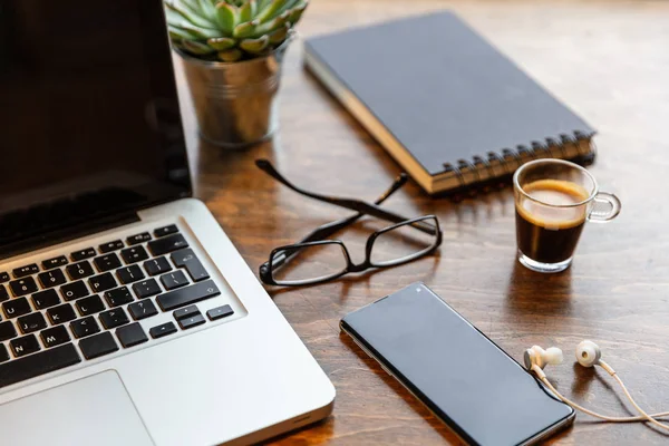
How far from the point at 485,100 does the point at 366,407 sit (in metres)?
0.50

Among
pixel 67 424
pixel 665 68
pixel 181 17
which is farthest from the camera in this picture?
pixel 665 68

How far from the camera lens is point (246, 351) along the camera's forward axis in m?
0.78

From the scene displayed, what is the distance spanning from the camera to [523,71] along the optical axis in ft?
3.81

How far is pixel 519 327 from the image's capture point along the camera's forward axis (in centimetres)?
85

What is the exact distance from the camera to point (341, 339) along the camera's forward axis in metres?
0.83

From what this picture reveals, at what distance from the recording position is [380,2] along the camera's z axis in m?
1.42

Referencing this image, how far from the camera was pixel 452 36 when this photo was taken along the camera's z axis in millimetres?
1230

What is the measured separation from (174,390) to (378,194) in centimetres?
38

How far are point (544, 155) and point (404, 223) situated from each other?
0.71 feet

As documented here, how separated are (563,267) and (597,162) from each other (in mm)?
223

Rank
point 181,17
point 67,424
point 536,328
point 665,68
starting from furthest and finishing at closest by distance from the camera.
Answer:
point 665,68 > point 181,17 > point 536,328 > point 67,424

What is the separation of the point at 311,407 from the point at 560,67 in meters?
0.75

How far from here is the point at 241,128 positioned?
108cm

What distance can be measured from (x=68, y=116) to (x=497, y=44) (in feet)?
2.34

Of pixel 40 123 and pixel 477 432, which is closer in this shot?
pixel 477 432

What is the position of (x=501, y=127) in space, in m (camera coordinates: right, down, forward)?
(0.21, -0.12, 1.06)

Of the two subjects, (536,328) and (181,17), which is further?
(181,17)

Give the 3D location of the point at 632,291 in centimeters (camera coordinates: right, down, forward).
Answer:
(31, 7, 89)

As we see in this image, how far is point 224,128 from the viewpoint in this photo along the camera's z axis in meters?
1.08

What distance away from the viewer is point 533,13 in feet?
4.57

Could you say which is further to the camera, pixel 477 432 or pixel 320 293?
pixel 320 293

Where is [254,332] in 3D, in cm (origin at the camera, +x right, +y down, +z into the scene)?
(-8, 10, 80)
